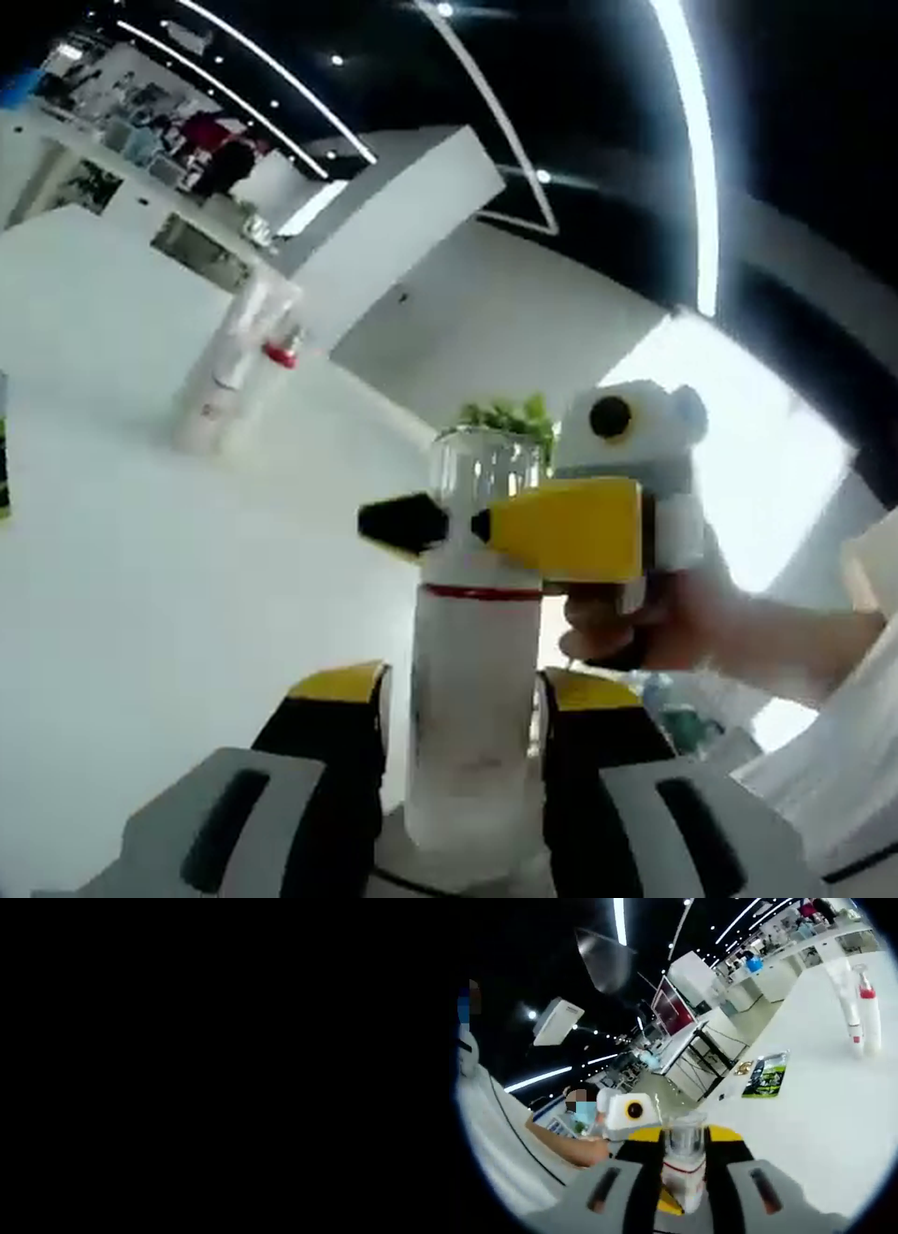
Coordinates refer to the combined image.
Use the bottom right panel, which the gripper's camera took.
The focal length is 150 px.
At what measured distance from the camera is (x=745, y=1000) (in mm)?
3331

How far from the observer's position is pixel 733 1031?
205.2cm

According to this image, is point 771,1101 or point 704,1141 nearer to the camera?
point 704,1141

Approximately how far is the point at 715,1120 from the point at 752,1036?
224.4 cm

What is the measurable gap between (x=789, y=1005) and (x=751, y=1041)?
5.841 ft

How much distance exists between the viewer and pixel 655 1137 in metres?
0.09

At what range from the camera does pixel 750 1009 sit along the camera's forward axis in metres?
3.37

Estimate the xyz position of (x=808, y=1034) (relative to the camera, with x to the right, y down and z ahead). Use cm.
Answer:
(35.7, -8.0, 30.0)

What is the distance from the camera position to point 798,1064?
276mm

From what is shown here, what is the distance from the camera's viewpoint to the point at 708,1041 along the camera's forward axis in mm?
795

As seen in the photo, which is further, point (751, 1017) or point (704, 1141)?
point (751, 1017)

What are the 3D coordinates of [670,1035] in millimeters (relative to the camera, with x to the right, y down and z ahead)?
(-71, -153, 857)

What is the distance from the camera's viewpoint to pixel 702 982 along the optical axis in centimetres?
417.8

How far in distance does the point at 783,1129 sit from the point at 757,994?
4150mm

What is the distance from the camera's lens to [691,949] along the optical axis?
13.441ft

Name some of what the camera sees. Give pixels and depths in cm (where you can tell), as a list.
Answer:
- small gold wrapper (746, 1067): 45.1 cm
- white bottle (684, 1182)
- green packet (764, 1077): 34.7 cm

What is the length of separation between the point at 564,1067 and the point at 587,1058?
3.554 feet

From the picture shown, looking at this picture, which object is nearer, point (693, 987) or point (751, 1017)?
point (751, 1017)
